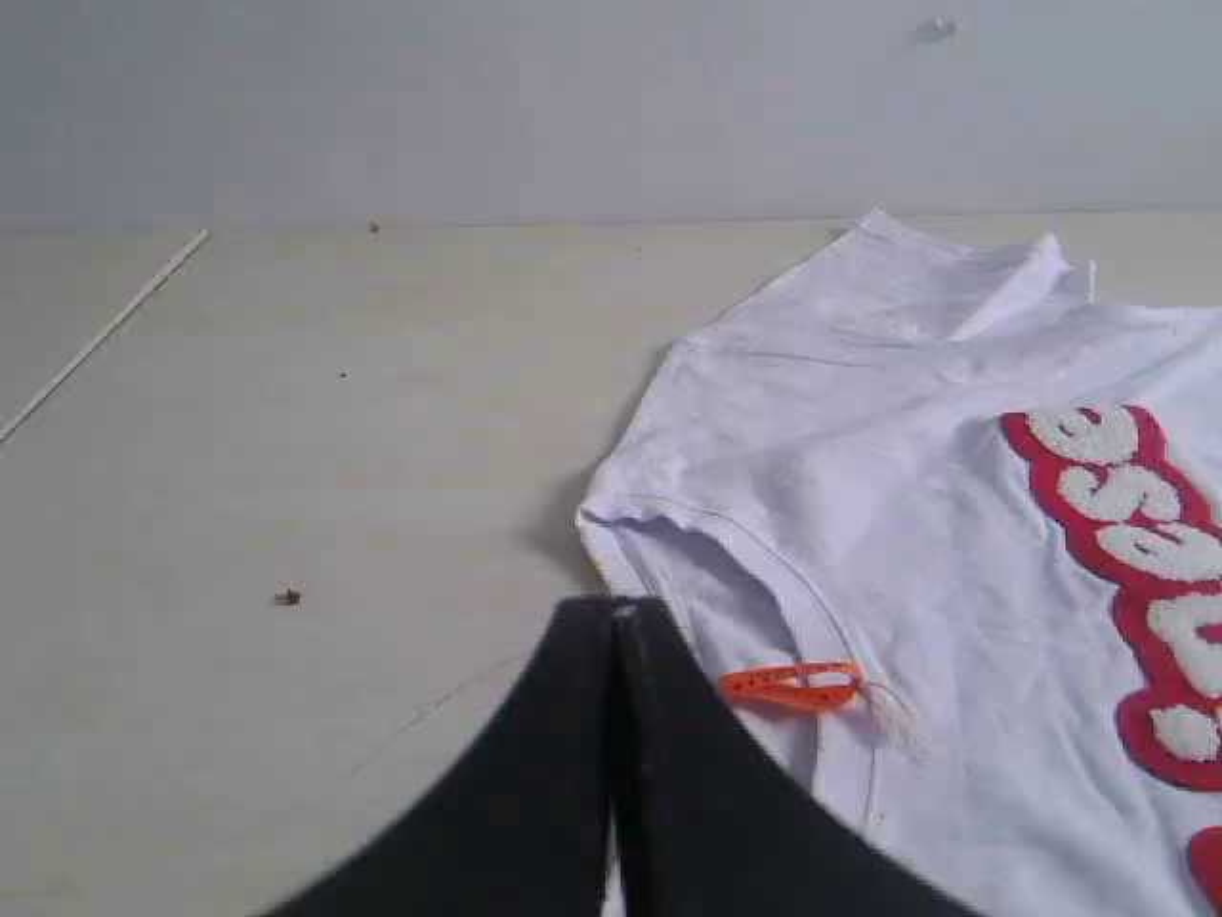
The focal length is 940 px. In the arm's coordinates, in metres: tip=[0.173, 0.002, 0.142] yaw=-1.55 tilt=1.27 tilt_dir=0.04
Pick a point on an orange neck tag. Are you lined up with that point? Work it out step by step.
Orange neck tag: at (791, 681)
Spot straight below the gripper: below the picture
Offset right in the picture ≈ 0.051 m
Offset up in the picture ≈ 0.126 m
Picture right, in the arm's axes = (cos(yaw), sin(yaw)) = (cos(-1.55), sin(-1.55)) = (0.021, -1.000)
Picture up, in the arm's axes = (-sin(yaw), cos(yaw)) = (1.000, 0.021)
Move = offset right · picture right + offset up · picture up = 0.051 · (0.021, -1.000) + 0.126 · (1.000, 0.021) = (0.127, -0.048) m
New position = tip + move = (0.173, 0.002) + (0.127, -0.048) = (0.300, -0.046) m
Length of the move = √(0.127² + (-0.048)²) = 0.136 m
Lined up (within 0.02 m)? 0.136 ≥ 0.02, so no
